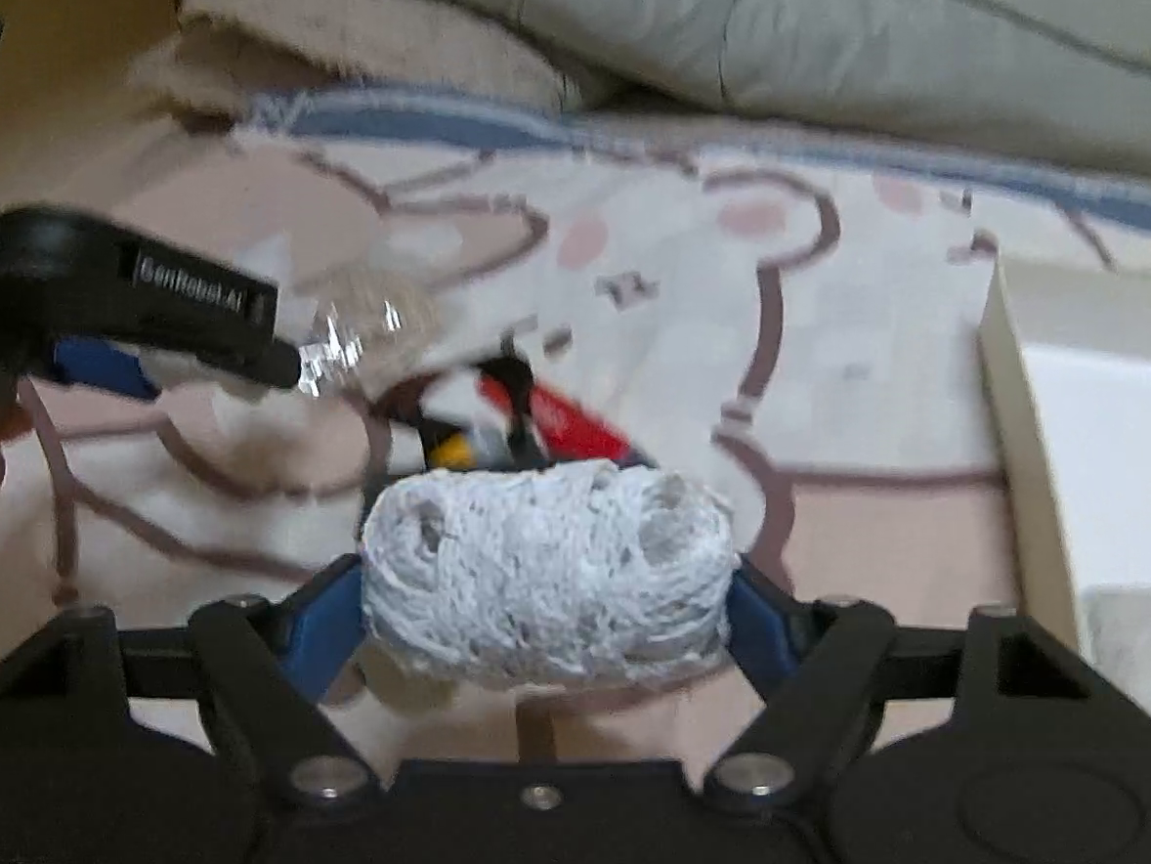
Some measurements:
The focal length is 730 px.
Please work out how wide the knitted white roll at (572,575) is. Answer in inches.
~1.5in
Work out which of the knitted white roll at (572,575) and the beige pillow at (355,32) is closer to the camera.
The knitted white roll
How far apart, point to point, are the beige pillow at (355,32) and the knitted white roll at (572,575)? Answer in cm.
~63.5cm
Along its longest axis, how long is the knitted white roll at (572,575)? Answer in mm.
~62mm
